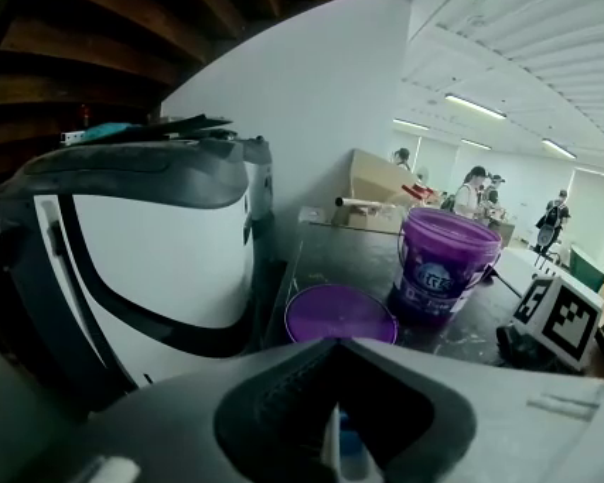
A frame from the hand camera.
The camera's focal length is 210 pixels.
Camera-to-point at (362, 239) range, in millimetres? Use a full sentence.
Answer:
Relative to the camera, the point at (362, 239) sits at a depth of 617 millimeters.
How do the point at (236, 124) and the point at (436, 237) compare, which is closer to the camera? Use a full sentence.
Answer:
The nearer to the camera, of the point at (236, 124) and the point at (436, 237), is the point at (436, 237).
camera to the point at (456, 345) distance pls
[millimetres] Use a full sentence.
Answer:
From the lens, the point at (456, 345) is about 264 millimeters away.
From the viewpoint of this shot, is the point at (265, 250) under 520 millimeters away? True or false?
Answer:
false
Let me check the distance from the point at (236, 124) to the point at (265, 250). [millimetres] Use a full sentence.
Answer:
The distance from the point at (236, 124) to the point at (265, 250) is 907 millimeters.
From this vantage point, how far off is the point at (310, 307), in millimetres? Use a full sentence.
Answer:
The point at (310, 307) is at a depth of 327 millimeters.
